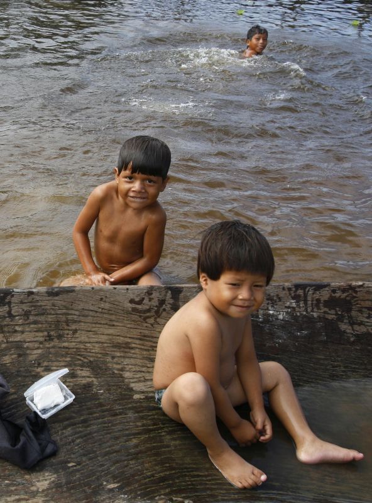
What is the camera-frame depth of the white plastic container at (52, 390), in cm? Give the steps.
Opposite edges: (25, 400), (69, 372)
True span across the line of sight ≈ 21.1 cm
Span in pixels = √((69 − 25)² + (400 − 372)²) = 52 px
Focal length ≈ 550 px
Depth = focal length × true span ÷ span in pixels = 550 × 21.1 ÷ 52 = 223.2 cm
